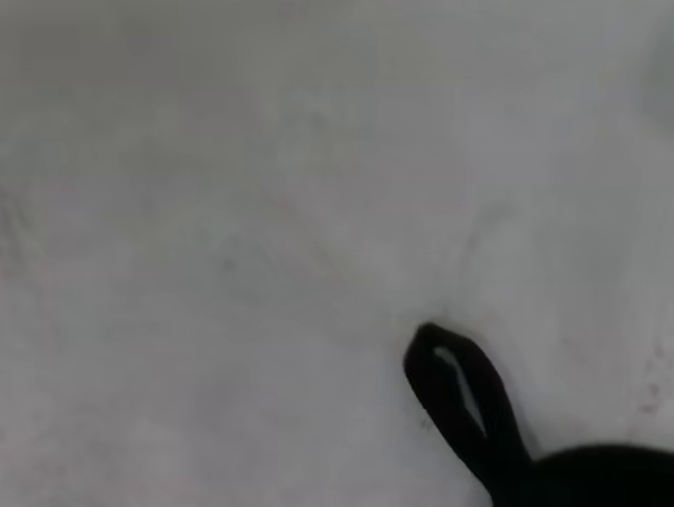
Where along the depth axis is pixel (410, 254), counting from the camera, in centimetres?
24.8 cm
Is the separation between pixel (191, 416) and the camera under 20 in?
yes
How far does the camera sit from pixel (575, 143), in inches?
9.7 in
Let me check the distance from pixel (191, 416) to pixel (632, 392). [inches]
4.6 in
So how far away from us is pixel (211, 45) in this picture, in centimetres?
25.9 cm
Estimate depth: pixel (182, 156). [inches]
10.0 in
